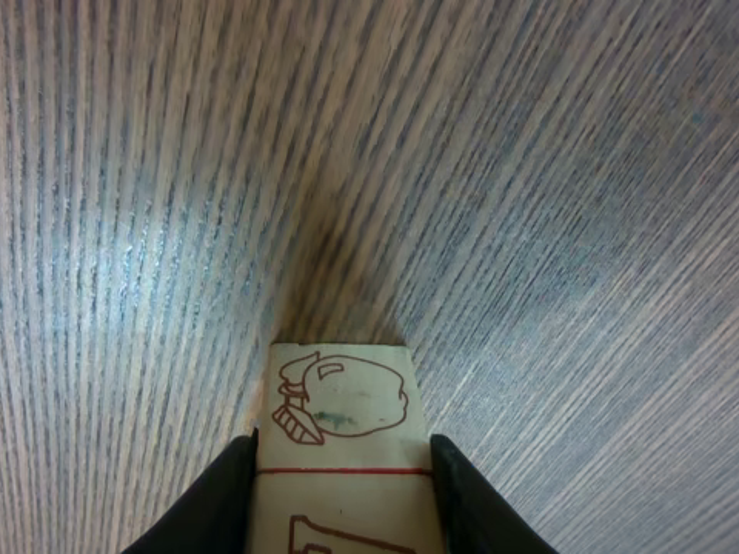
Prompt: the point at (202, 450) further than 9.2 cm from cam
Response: Yep.

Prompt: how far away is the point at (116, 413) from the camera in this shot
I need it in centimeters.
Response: Close to 11.3 cm.

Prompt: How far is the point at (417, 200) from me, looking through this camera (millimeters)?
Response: 89 mm or so.

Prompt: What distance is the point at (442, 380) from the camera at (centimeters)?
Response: Looks like 11.5 cm.

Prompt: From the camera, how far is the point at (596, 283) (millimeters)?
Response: About 103 mm.

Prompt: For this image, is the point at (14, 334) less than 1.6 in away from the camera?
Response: Nope.

